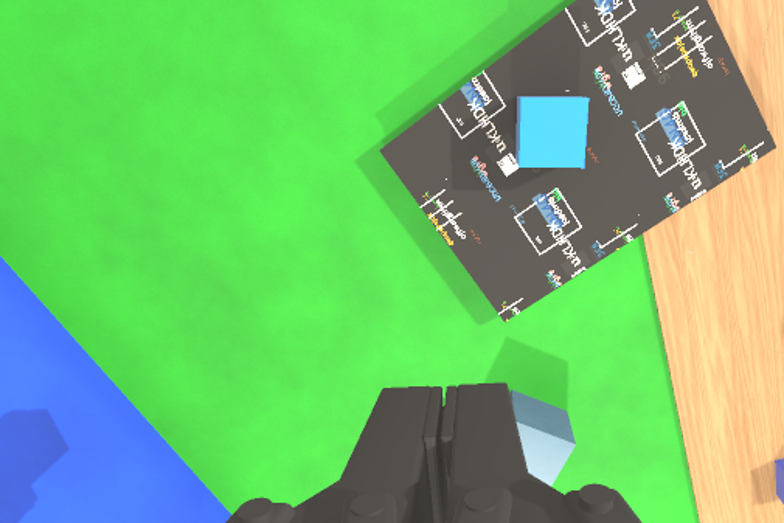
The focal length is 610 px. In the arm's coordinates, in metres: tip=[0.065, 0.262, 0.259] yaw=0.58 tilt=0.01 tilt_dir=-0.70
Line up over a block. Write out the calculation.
Block: at (551, 131)
Spot straight below the gripper: (467, 212)
Offset right in the image: about 0.043 m
Offset up in the image: about 0.041 m
Image right, in the arm's axes = (cos(yaw), sin(yaw)) = (cos(0.58), sin(0.58)) = (0.836, 0.548)
Image up, in the arm's axes = (-sin(yaw), cos(yaw)) = (-0.548, 0.836)
Move = offset right * image right + offset up * image up = 0.043 * (0.836, 0.548) + 0.041 * (-0.548, 0.836) = (0.013, 0.058) m
Target = tip + move = (0.065, 0.262) + (0.013, 0.058) = (0.078, 0.320) m
Length of the move = sqrt(0.013^2 + 0.058^2) = 0.059 m
Lined up already (within 0.02 m)? 0.059 >= 0.02, so no
